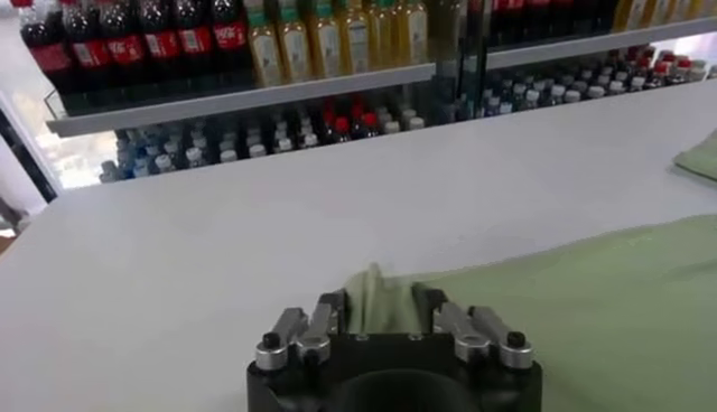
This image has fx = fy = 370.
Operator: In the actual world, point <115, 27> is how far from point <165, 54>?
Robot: 8.8 cm
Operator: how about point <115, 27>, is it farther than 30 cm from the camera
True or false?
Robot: true
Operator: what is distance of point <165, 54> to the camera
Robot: 71.2 cm
